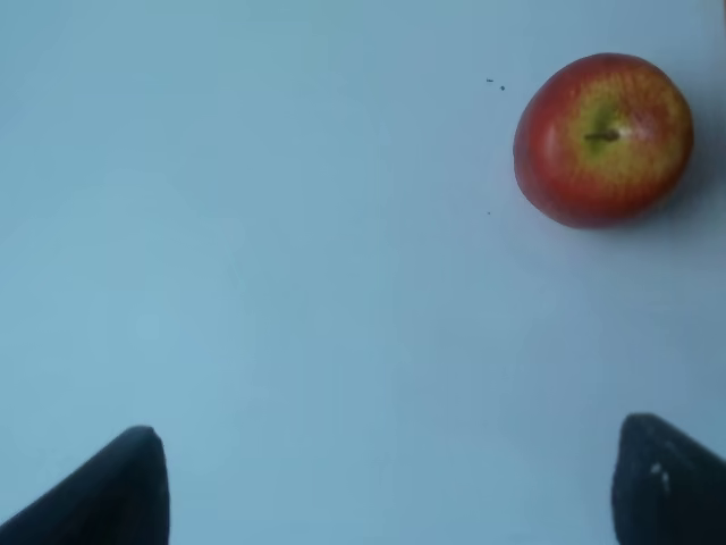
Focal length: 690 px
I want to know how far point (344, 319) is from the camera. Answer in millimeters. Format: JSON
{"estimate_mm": 381}

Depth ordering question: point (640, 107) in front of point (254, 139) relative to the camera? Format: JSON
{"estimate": true}

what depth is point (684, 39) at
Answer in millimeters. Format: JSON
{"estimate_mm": 383}

